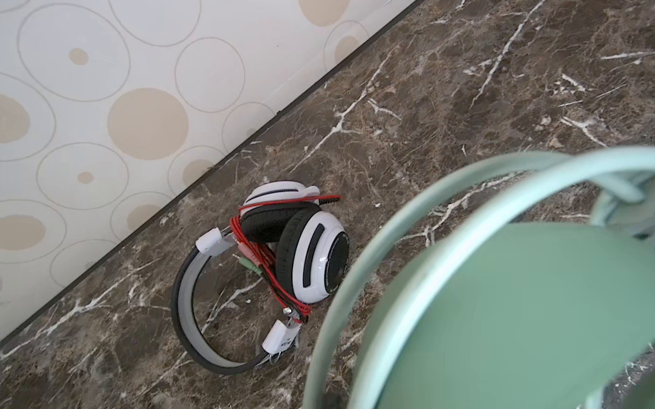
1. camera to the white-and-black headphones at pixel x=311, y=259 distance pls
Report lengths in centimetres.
33.8cm.
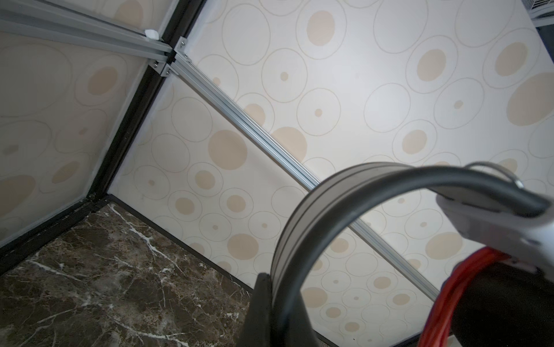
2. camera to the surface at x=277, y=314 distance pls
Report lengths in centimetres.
6.6cm.
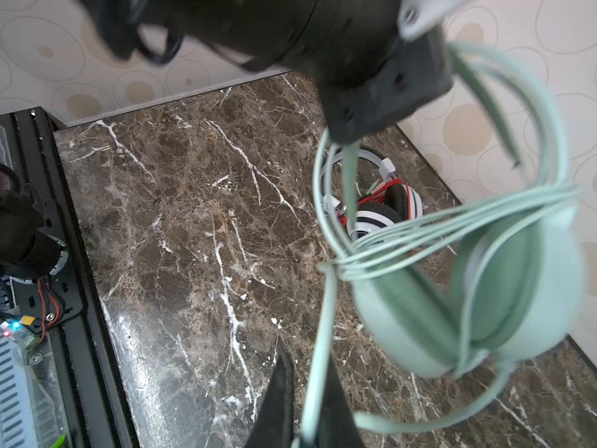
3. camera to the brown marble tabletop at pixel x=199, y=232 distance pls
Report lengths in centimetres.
45.8cm.
